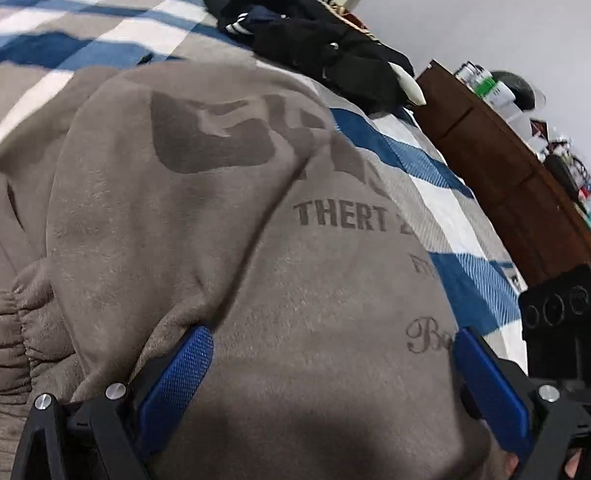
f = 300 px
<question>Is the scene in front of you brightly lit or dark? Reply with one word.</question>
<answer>Bright</answer>
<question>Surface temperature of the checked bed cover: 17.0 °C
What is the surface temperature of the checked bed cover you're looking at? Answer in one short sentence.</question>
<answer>The checked bed cover's surface temperature is 17.0 °C.</answer>
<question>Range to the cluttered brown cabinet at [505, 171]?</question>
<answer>76.4 cm</answer>
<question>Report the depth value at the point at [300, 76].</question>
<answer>53.5 cm</answer>
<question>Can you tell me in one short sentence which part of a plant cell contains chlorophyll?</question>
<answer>Chlorophyll is found in the chloroplasts.</answer>
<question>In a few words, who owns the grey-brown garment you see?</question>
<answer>Can't tell from the photo.</answer>
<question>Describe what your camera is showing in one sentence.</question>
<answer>A grey-brown garment with dark printed lettering lies on a bed with a blue, white and grey checked cover, between two blue-padded gripper fingers, with dark clothing and a cluttered brown piece of furniture behind.</answer>
